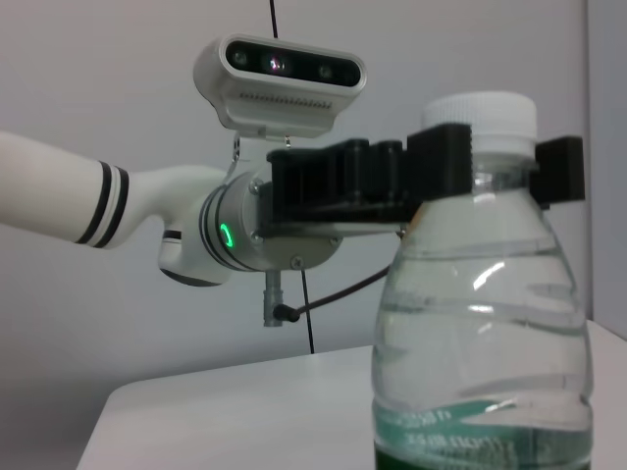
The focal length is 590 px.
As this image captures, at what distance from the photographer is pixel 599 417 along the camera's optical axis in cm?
54.0

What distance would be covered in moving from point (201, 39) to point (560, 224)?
0.480m

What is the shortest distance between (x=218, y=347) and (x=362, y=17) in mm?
428

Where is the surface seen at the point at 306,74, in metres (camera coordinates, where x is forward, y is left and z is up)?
(0.274, 0.003, 0.074)

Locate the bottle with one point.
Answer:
(482, 343)

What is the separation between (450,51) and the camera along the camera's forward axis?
26.96 inches

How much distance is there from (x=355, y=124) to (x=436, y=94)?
0.326 ft

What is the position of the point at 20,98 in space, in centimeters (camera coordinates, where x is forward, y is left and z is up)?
(64.7, 31.4, 14.6)

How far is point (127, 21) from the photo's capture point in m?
0.645

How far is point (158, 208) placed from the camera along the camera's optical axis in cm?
38.4

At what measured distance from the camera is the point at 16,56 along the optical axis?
0.637 metres

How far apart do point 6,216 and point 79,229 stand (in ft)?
0.133

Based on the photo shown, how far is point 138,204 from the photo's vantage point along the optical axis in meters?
0.379

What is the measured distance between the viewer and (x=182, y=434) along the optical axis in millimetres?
587

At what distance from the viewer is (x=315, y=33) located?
672 mm
